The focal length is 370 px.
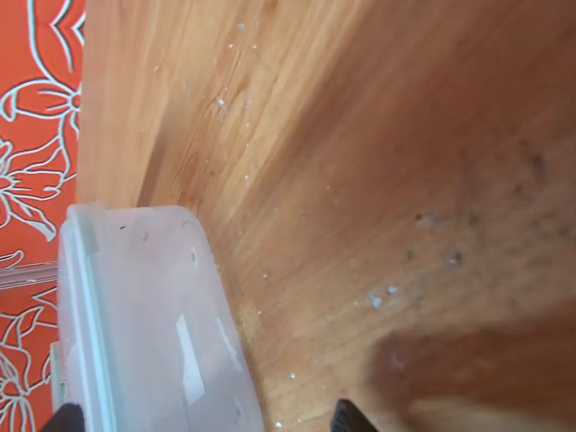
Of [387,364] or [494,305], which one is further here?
[387,364]

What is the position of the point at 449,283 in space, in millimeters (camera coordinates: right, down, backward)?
(33, 13, -90)

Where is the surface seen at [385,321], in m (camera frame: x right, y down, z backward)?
(0.024, 0.026, -0.104)

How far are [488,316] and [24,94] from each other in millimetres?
610

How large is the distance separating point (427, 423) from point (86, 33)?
478 mm

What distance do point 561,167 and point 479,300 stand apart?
28 millimetres

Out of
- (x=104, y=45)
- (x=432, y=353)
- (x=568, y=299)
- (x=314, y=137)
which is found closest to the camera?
(x=568, y=299)

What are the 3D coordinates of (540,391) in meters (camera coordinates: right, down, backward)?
(0.044, 0.030, -0.079)

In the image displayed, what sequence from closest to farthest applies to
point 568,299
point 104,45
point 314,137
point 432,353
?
point 568,299, point 432,353, point 314,137, point 104,45

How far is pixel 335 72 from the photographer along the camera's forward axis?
0.109 meters

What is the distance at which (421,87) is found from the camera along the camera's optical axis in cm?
9.0

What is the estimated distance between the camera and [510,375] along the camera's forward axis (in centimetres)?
8.2

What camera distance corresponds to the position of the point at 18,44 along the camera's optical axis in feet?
1.382

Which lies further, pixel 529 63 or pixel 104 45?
pixel 104 45

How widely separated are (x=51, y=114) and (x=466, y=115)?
61.6 cm

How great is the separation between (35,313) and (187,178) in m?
0.837

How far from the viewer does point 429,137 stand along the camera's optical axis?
90 mm

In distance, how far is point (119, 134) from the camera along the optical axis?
320mm

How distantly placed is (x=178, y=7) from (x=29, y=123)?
0.481 m

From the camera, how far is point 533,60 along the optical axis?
2.92 inches

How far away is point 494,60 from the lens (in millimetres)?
79

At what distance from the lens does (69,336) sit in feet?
0.472

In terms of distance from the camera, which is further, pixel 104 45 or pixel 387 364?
pixel 104 45
